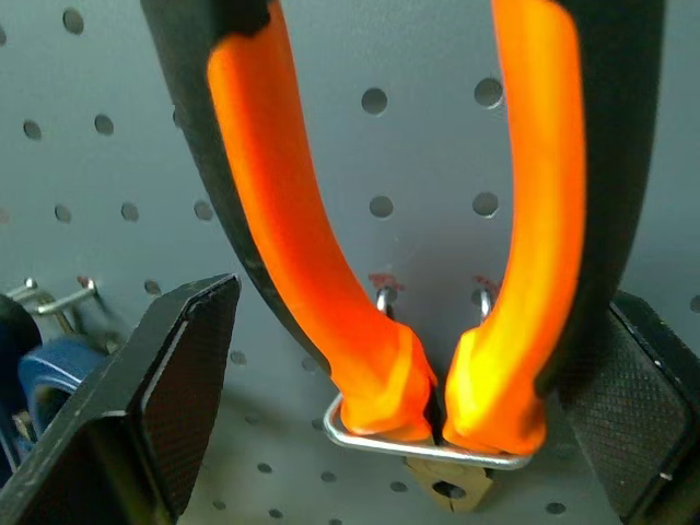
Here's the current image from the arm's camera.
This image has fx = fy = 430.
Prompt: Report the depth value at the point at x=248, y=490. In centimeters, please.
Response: About 18 centimeters from the camera.

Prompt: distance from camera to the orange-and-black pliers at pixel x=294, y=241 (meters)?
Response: 0.06 meters.

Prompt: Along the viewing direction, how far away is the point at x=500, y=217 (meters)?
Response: Roughly 0.11 meters from the viewpoint.

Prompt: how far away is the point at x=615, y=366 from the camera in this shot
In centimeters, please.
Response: Looks like 7 centimeters.

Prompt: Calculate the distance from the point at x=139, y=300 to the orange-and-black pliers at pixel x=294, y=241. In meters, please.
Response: Roughly 0.11 meters.

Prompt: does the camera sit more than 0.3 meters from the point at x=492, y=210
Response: no

